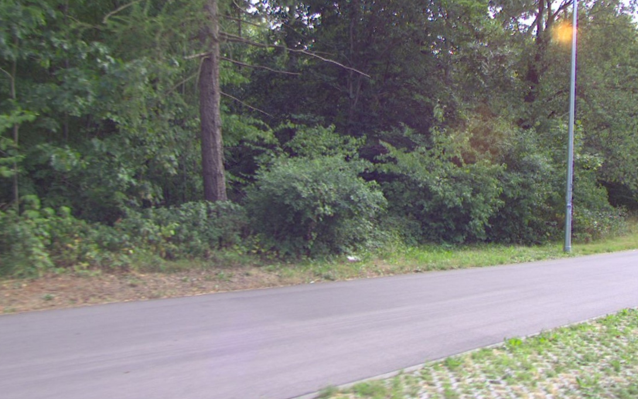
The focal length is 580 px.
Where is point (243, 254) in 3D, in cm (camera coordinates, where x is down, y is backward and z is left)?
(93, -1014, 132)

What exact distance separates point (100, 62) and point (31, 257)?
132 inches

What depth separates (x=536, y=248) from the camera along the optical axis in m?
15.9

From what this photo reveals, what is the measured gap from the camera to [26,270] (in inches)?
322

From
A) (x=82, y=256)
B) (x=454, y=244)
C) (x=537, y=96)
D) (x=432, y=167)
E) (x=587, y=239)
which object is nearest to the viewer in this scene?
(x=82, y=256)

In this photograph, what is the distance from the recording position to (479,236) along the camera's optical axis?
16374 millimetres

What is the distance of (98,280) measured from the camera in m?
8.02

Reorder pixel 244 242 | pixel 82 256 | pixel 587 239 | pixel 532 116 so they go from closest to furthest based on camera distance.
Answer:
pixel 82 256 → pixel 244 242 → pixel 587 239 → pixel 532 116

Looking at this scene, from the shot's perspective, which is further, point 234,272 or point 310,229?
point 310,229

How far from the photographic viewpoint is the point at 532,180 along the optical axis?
16.8m

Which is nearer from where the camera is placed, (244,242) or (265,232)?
(244,242)

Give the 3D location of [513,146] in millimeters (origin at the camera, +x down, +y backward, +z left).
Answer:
(-1448, -16602, -5521)

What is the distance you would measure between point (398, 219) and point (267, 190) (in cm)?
449

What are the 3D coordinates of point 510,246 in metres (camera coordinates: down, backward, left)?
(1.22, -15.67, -5.14)

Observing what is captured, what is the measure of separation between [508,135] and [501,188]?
3.62 m

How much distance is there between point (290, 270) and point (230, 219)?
1695 mm

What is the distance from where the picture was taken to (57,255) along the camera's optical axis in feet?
28.3

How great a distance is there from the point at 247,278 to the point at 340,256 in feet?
9.73

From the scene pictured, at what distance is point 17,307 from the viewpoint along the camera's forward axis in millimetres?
6669

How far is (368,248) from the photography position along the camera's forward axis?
1231cm

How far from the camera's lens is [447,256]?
12963 millimetres

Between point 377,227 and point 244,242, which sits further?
point 377,227

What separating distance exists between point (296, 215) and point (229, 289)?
3.12 meters
